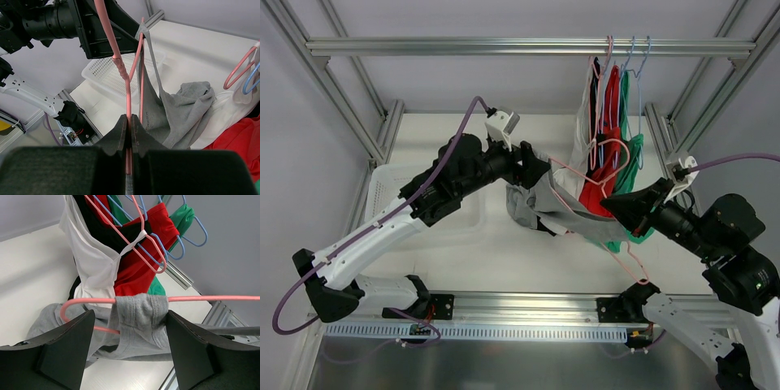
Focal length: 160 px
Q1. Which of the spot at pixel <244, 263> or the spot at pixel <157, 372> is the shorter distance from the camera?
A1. the spot at pixel <157, 372>

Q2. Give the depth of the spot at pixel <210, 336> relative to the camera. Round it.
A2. about 8 cm

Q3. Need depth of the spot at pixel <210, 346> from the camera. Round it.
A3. about 7 cm

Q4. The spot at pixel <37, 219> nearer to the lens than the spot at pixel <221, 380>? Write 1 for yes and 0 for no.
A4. 0

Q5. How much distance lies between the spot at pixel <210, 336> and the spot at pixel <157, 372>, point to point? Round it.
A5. about 47 cm

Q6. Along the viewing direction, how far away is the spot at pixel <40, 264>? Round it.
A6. about 55 cm

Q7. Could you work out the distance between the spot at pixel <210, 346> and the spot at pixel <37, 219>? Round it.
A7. about 74 cm

